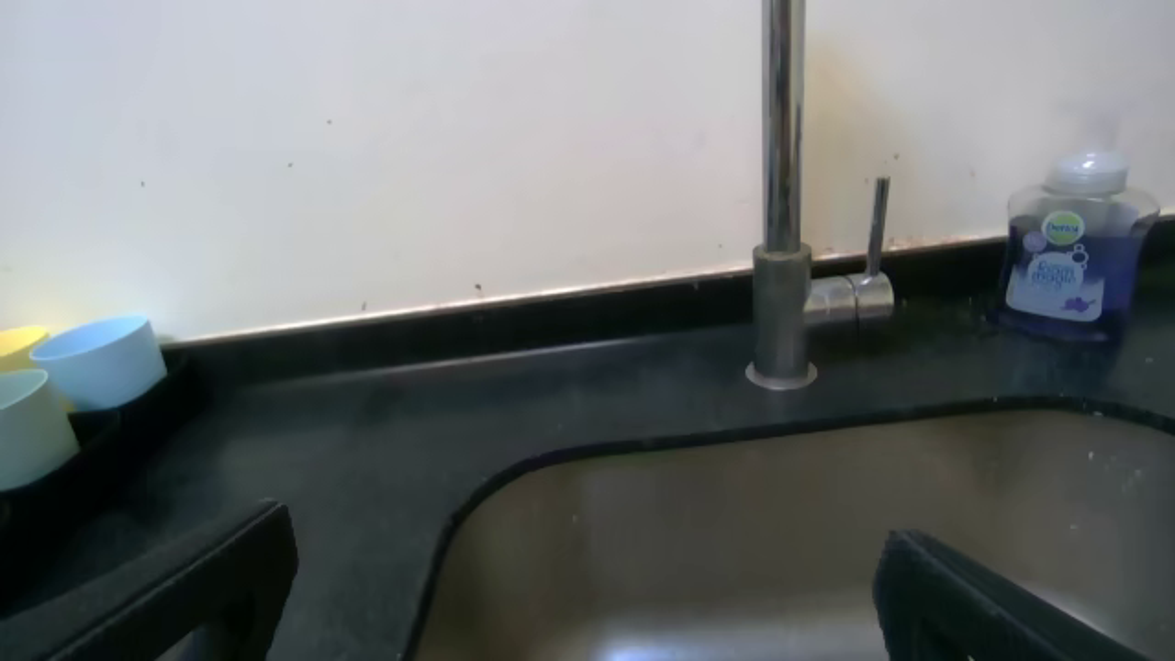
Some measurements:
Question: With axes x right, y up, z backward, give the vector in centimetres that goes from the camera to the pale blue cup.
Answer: (-36.6, -1.7, -45.1)

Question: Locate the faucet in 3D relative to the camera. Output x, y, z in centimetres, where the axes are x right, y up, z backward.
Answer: (17.3, 2.4, -39.4)

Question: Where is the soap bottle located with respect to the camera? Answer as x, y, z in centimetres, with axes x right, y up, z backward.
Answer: (33.3, 7.8, -39.7)

